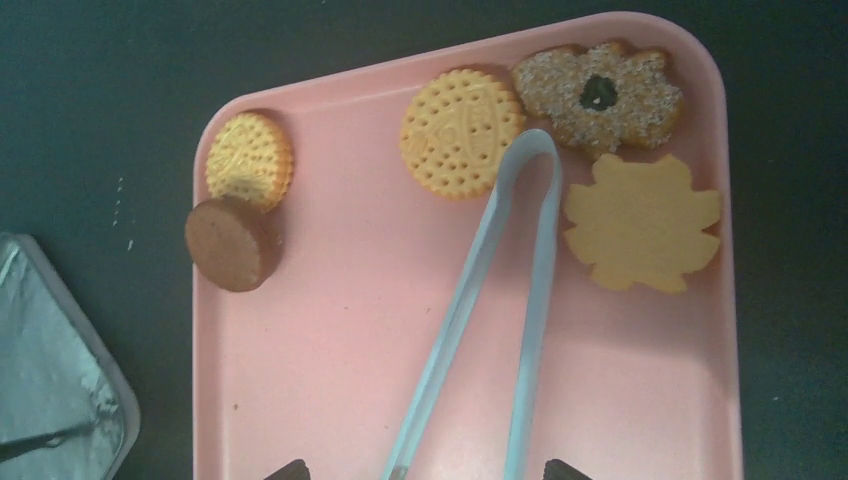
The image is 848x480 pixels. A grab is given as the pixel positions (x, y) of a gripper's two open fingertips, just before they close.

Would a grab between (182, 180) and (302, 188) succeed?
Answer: No

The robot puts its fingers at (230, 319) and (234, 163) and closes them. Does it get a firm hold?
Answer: No

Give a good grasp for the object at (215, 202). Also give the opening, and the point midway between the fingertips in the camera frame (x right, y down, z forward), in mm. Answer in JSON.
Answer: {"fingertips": [[176, 229], [300, 250]], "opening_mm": 80, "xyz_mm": [-86, -1, 200]}

